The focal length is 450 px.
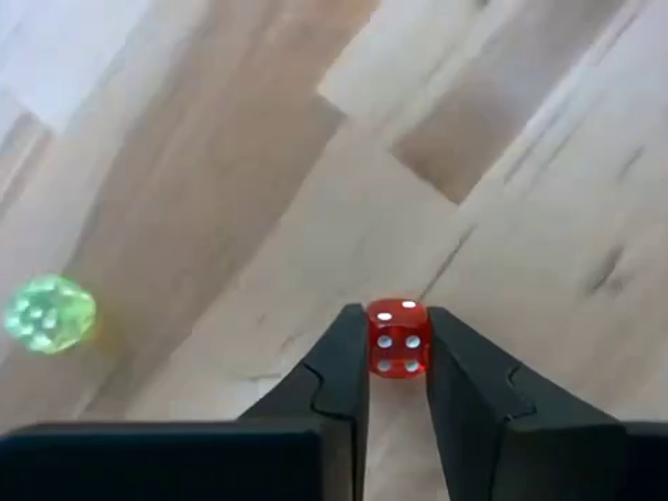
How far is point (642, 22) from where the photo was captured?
0.101m

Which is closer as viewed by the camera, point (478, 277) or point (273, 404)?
point (273, 404)

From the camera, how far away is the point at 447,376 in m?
0.078

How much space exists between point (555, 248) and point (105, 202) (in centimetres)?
11.3

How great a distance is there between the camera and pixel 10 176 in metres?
0.118

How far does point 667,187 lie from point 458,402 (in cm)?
7.8

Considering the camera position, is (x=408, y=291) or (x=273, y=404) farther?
(x=408, y=291)

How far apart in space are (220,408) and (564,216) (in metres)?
0.100

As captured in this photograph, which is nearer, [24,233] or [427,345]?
[427,345]

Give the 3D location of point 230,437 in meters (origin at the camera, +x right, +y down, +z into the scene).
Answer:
(-0.008, 0.015, 0.035)

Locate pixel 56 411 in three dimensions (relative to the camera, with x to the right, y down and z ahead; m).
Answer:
(-0.075, 0.044, 0.123)

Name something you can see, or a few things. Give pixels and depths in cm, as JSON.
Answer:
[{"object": "green die", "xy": [49, 313], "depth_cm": 11.8}, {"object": "red die", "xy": [395, 338], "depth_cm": 9.4}]

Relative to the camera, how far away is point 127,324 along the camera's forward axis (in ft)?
0.391

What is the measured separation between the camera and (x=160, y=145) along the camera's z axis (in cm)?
11.4

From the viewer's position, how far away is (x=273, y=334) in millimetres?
116

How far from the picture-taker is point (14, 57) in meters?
0.115

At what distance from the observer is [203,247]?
0.115m

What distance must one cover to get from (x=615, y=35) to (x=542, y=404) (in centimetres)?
9.0
